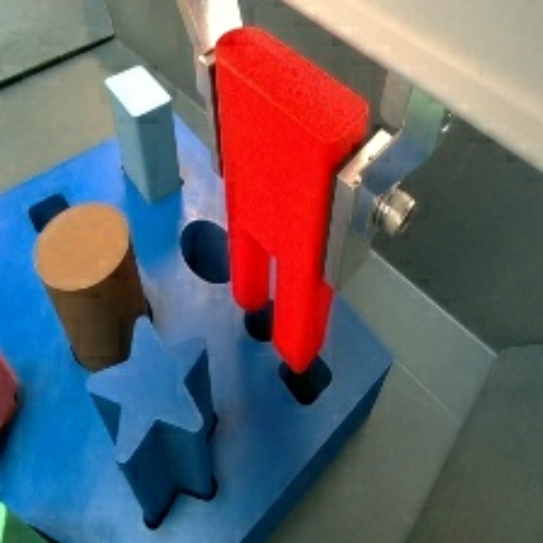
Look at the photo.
how much farther is the point at (x=374, y=413) compared to the point at (x=481, y=83)
[millimeters] Number only. 174
What is the depth value of the point at (x=343, y=3), in millimeters? Number only. 80
Quick one: the point at (x=32, y=313) nearer the lens than the point at (x=180, y=532)? no
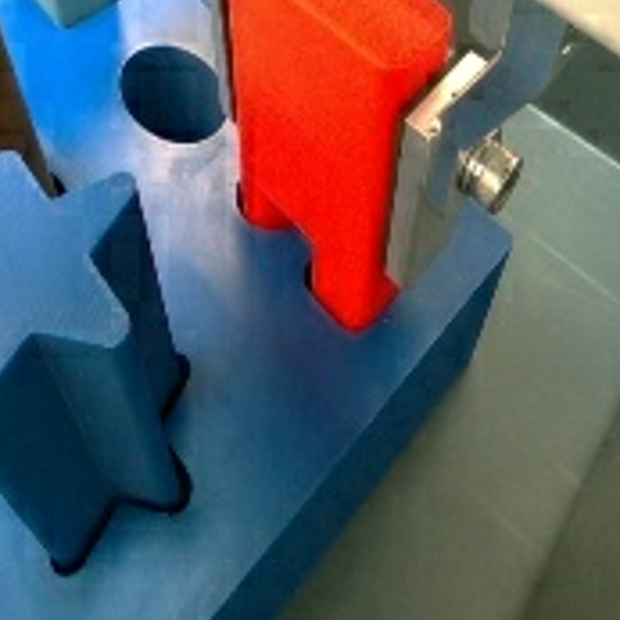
What is the depth value of the point at (x=80, y=284), in millimeters? Number only. 95
Quick one: the point at (x=439, y=170) nearer the lens than the point at (x=213, y=263)? yes
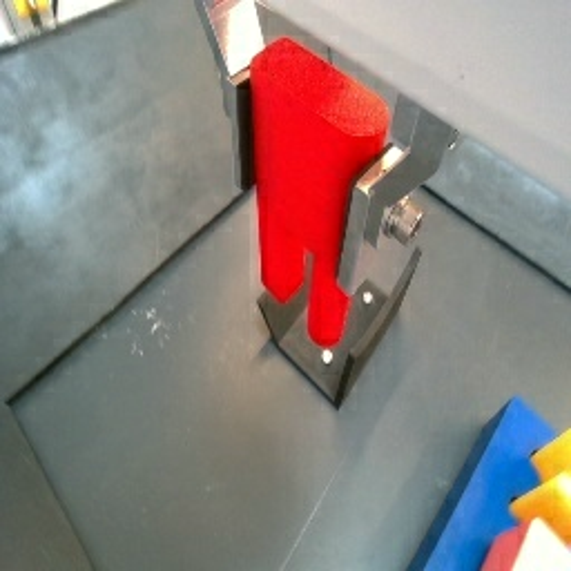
What is the depth value of the point at (x=284, y=282), in millimeters? Number only. 180
Quick one: the point at (x=404, y=326) nearer the lens than the point at (x=72, y=547)? no
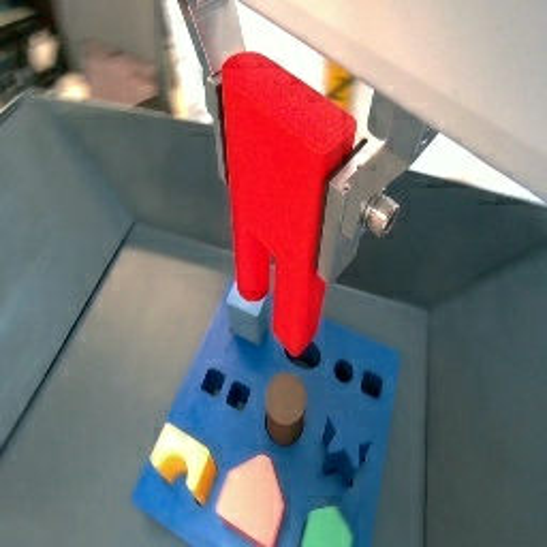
What is the depth value of the point at (x=402, y=471), in millimeters? Number only. 384
Quick one: the point at (x=159, y=33) nearer the lens than the point at (x=409, y=210)? no
